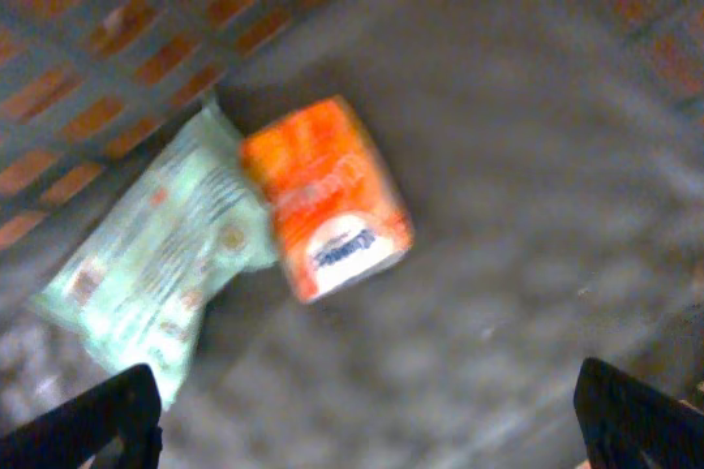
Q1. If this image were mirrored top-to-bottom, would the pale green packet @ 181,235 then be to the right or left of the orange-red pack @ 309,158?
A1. Left.

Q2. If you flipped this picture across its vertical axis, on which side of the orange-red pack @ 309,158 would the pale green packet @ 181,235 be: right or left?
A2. Right.

